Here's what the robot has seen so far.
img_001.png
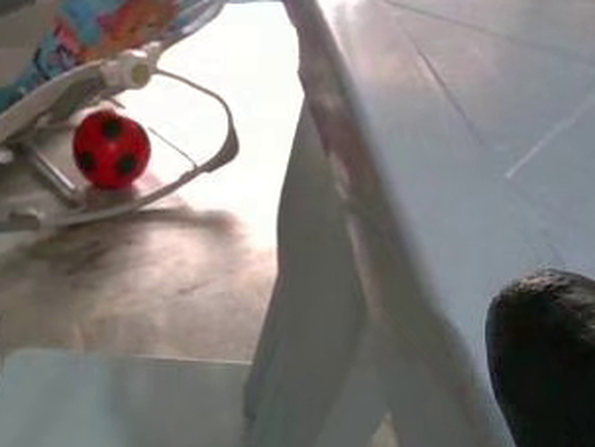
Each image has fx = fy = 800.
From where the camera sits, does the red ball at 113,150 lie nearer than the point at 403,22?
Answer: Nope
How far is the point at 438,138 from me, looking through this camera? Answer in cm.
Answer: 24.3 cm.
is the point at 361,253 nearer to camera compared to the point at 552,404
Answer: Nope
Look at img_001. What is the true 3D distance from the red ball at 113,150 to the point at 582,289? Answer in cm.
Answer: They're about 139.9 cm apart.
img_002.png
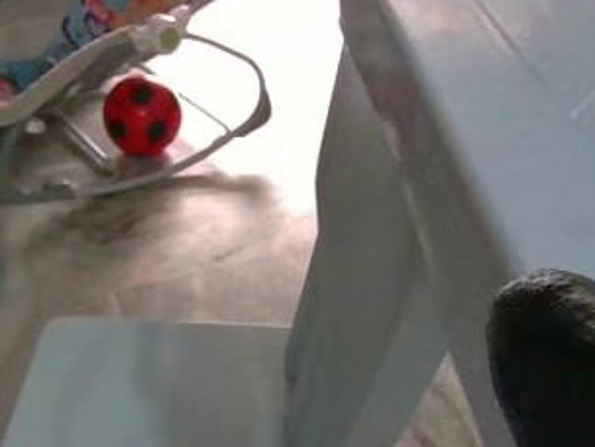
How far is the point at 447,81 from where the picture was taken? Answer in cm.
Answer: Close to 24.6 cm.
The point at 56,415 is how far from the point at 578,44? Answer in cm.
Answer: 57.7 cm or so.
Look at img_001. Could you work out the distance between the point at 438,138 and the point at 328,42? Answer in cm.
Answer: Around 9.5 cm.
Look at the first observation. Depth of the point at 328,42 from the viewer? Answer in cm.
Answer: Depth: 32.2 cm.
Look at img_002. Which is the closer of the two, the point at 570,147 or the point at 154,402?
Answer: The nearer one is the point at 570,147.
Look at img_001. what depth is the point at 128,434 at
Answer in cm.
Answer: I'd say 70.5 cm.
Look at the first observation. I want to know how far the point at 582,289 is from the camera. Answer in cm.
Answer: Roughly 9.4 cm.
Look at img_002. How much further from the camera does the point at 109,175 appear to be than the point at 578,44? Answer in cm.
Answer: Estimated 120.6 cm.
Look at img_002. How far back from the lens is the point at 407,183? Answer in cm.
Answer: Roughly 25.1 cm.
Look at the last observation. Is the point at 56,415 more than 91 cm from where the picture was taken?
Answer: Nope
